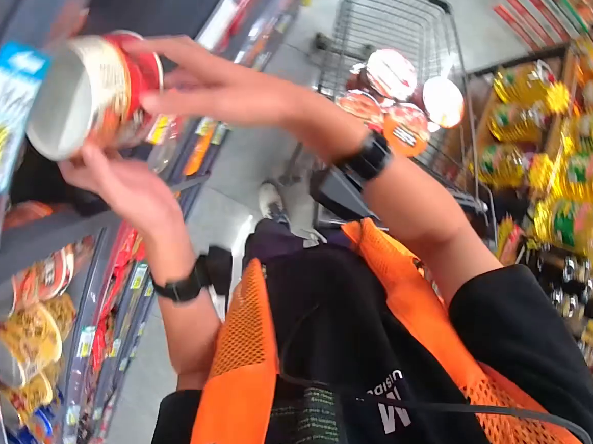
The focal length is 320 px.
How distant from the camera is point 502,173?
1027 millimetres

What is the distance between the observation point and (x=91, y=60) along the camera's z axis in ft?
0.658

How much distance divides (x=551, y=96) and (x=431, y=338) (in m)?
1.112

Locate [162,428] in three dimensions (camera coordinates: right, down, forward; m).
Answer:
(-0.165, 0.261, 0.303)

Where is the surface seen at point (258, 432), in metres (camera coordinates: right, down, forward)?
(-0.028, 0.169, 0.209)

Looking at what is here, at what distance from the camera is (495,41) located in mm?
1339

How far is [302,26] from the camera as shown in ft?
4.416

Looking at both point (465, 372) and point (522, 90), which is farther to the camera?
point (522, 90)

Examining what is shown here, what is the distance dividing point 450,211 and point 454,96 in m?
0.648

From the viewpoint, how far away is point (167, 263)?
0.322 m

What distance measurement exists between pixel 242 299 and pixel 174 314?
0.126 metres

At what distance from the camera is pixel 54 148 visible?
0.238 meters

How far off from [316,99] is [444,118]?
2.227 feet

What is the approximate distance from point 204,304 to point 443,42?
1.048 metres

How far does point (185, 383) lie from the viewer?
389 millimetres

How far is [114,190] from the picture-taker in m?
0.246

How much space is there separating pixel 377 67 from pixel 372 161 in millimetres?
578

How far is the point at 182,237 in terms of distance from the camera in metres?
0.334

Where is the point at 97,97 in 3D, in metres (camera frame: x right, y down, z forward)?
(-0.166, -0.106, 0.210)
